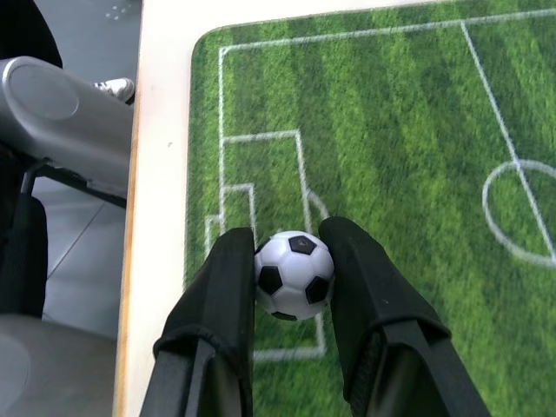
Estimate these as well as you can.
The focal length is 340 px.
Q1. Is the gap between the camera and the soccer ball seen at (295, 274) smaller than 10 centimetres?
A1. yes

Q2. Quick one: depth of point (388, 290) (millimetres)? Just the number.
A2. 65

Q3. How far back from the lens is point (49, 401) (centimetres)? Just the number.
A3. 22.3

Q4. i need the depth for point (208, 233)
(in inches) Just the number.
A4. 5.0

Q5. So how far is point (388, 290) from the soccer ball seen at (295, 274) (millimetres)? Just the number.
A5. 22

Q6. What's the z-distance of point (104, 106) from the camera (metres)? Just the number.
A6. 0.334

